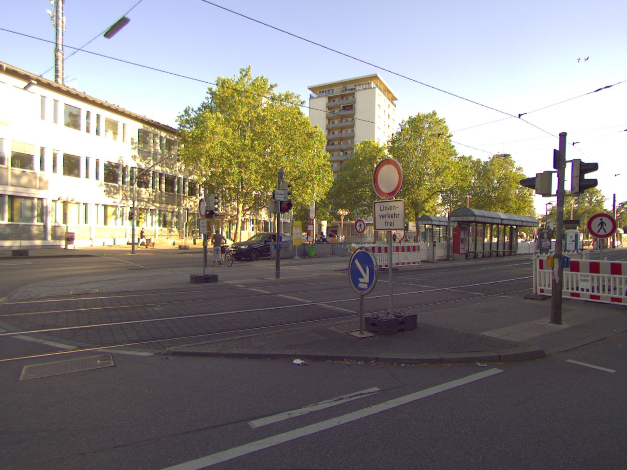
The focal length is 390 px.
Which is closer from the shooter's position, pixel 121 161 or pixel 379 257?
pixel 379 257

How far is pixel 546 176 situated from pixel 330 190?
57747mm

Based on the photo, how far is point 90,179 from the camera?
3236 centimetres

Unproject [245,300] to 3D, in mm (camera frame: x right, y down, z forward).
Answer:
(-1537, 1439, 8713)

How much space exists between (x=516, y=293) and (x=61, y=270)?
1530 cm

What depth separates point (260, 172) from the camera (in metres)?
42.3

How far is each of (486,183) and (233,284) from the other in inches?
3036

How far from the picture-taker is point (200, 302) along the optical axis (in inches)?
331

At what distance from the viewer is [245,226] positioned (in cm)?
5693

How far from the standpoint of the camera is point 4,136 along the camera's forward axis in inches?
1031

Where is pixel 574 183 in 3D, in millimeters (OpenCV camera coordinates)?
(4554, -864, 6863)

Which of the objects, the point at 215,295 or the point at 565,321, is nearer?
the point at 565,321

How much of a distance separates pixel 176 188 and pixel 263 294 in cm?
3676

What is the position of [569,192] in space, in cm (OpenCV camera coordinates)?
(455, -72, 698)

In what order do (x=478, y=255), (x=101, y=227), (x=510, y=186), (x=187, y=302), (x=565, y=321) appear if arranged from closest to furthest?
(x=565, y=321) → (x=187, y=302) → (x=478, y=255) → (x=101, y=227) → (x=510, y=186)

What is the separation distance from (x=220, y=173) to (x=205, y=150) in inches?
222

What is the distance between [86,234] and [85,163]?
5738mm

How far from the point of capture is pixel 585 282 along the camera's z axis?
12.2 m

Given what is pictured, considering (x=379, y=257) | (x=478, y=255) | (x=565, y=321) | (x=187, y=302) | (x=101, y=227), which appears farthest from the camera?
(x=101, y=227)

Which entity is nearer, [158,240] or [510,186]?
[158,240]

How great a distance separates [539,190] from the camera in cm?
726

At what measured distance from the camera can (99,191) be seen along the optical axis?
1309 inches

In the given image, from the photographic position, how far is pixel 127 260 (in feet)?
63.0
